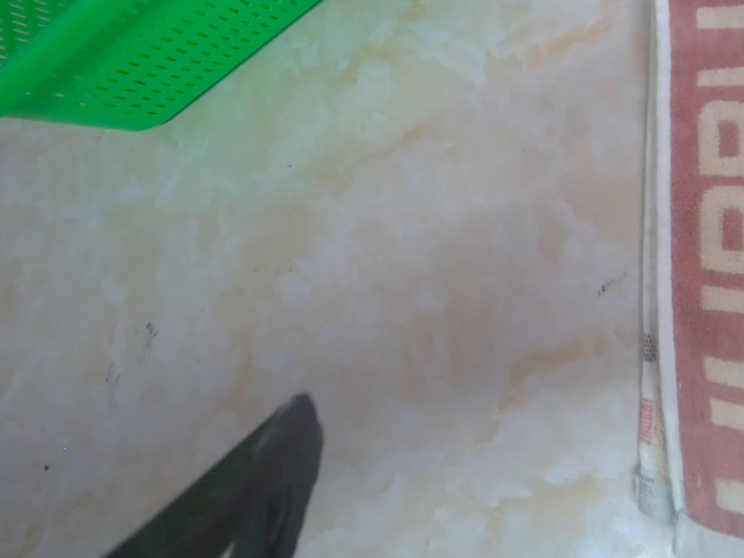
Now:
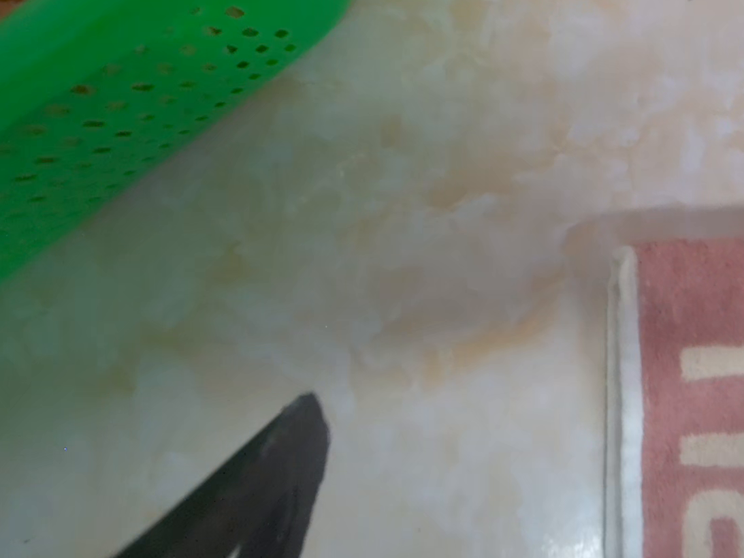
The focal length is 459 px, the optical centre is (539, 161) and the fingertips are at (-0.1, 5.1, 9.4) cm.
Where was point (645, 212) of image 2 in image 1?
out of view
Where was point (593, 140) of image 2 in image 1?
out of view
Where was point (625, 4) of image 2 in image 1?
out of view
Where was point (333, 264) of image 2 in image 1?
[477, 4]
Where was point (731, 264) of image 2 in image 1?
out of view
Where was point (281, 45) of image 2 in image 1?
out of view
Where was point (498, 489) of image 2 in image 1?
[575, 123]
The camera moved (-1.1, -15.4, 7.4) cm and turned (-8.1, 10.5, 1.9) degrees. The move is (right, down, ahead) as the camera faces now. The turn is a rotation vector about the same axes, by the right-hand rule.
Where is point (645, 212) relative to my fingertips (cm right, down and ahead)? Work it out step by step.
Match in image 1: out of view, so can't triangulate
Depth by eye ≈ 16.1 cm
Right of the camera = (x − centre x) × depth / focal length = (645 − 539) × 16.1 / 459 = 3.7 cm
Down from the camera = (y − centre y) × depth / focal length = (212 − 161) × 16.1 / 459 = 1.8 cm
Offset = (right, down, depth) − fingertips = (3.7, 1.8, 16.1) − (-0.1, 5.1, 9.4) = (3.8, -3.3, 6.7) cm
Between the fingers? no
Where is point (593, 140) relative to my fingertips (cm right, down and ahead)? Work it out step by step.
Match in image 1: out of view, so can't triangulate
Depth by eye ≈ 16.4 cm
Right of the camera = (x − centre x) × depth / focal length = (593 − 539) × 16.4 / 459 = 1.9 cm
Down from the camera = (y − centre y) × depth / focal length = (140 − 161) × 16.4 / 459 = -0.8 cm
Offset = (right, down, depth) − fingertips = (1.9, -0.8, 16.4) − (-0.1, 5.1, 9.4) = (2.0, -5.9, 7.0) cm
Between the fingers? no
